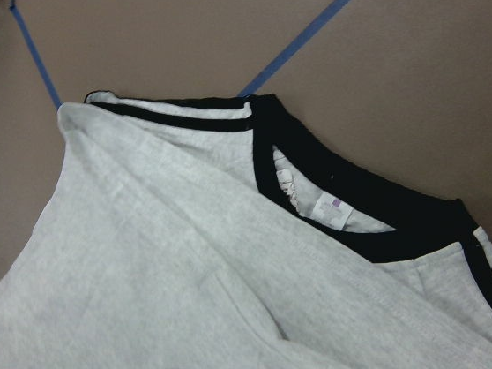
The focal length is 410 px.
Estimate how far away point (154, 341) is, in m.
0.35
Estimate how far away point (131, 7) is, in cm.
43.4
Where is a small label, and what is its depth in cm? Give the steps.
Position in the image: (330, 212)
Endpoints: (316, 204), (347, 220)
Size in pixels = √((347 - 316)² + (220 - 204)²) = 35 px
Actual size ≈ 2.5 cm
Distance from the camera = focal length × actual size / size in pixels = 410 × 2.5 / 35 = 29.3 cm
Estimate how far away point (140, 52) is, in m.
0.42
